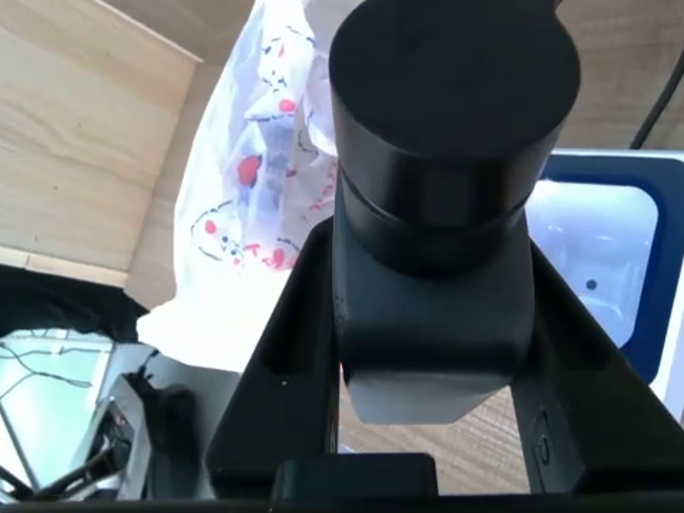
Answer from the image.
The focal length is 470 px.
**Question:** What's the depth of point column 641, row 485 in this frame in m? Round it.
**Answer:** 0.06

**Question:** What's the depth of the scanner located at column 631, row 272 in this frame in m? Round it.
**Answer:** 0.16

**Question:** What's the depth of the pump bottle located at column 453, row 87 in this frame in m? Round it.
**Answer:** 0.05

**Question:** What's the depth of point column 399, row 260 in this frame in m? Round it.
**Answer:** 0.08

**Question:** What's the depth of point column 650, row 89 in this frame in m? Round it.
**Answer:** 0.23

**Question:** What's the depth of point column 287, row 432 in this frame in m? Round it.
**Answer:** 0.07

**Question:** What's the depth to point column 225, row 118 in m? Round it.
**Answer:** 0.35

